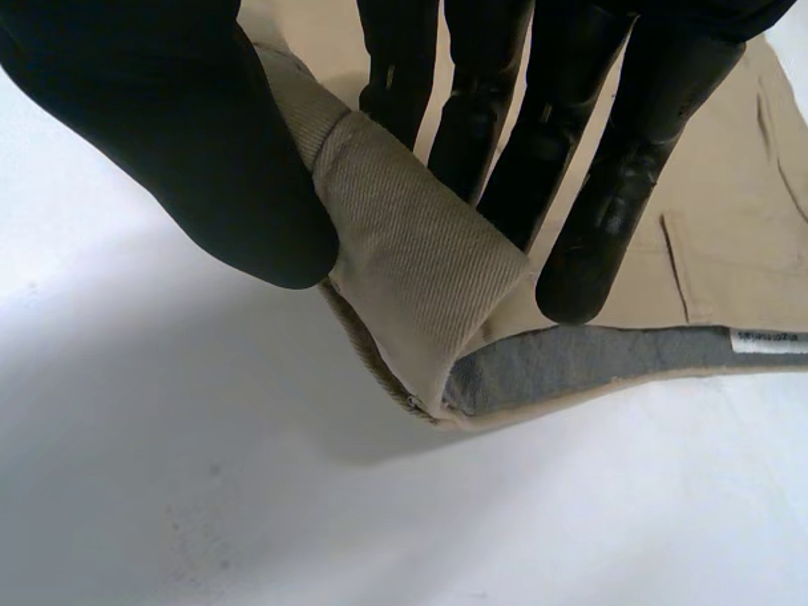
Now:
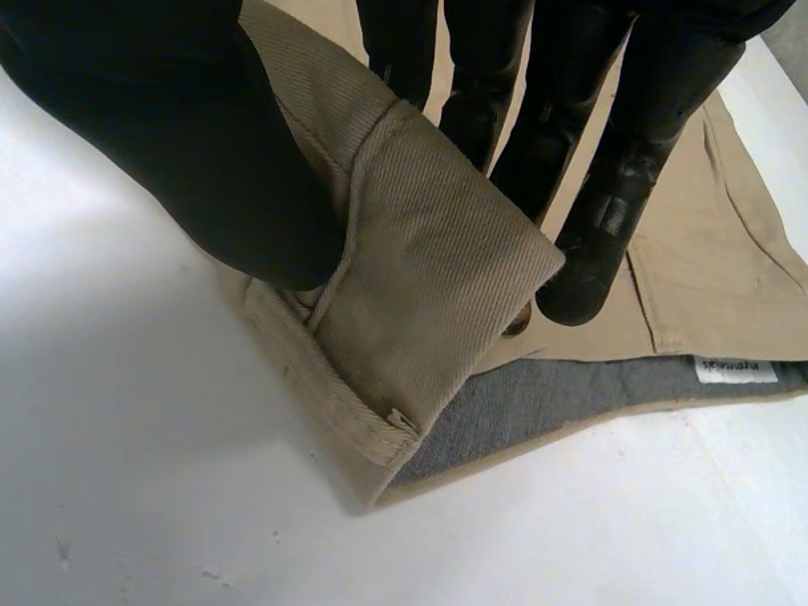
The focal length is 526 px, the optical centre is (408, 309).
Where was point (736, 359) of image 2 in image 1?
[772, 331]
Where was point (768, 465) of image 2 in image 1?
[799, 430]
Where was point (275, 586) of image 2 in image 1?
[358, 504]
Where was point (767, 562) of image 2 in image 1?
[789, 516]
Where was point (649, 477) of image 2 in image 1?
[677, 435]
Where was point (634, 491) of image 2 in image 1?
[662, 446]
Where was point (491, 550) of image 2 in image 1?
[531, 488]
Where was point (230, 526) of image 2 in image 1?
[323, 457]
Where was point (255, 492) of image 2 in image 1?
[341, 432]
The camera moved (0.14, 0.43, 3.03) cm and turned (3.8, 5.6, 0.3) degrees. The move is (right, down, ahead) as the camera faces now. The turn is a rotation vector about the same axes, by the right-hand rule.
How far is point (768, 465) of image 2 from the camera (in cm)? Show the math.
In image 1: (799, 430)
Lens distortion: small
Without the rotation = (799, 430) rotated by (-3.8, -5.6, -0.3) degrees = (731, 456)
Parallax in x = 731 − 768 = -37 px
Pixels from centre = 731 − 408 = 323 px
Depth = (focal length × move right − pixels from centre × move ahead) ÷ parallax = (526 × 0.14 − 323 × 3.03) ÷ (-37) = (73.64 − 978.69) ÷ (-37) = -905.05 ÷ (-37) = 24.5 cm
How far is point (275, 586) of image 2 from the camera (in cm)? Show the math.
In image 1: (358, 504)
Lens distortion: small
Without the rotation = (358, 504) rotated by (-3.8, -5.6, -0.3) degrees = (304, 548)
Parallax in y = 548 − 586 = -38 px
Pixels from centre = 548 − 309 = 239 px
Depth = (focal length × move down − pixels from centre × move ahead) ÷ parallax = (526 × 0.43 − 239 × 3.03) ÷ (-38) = (226.18 − 724.17) ÷ (-38) = -497.99 ÷ (-38) = 13.1 cm
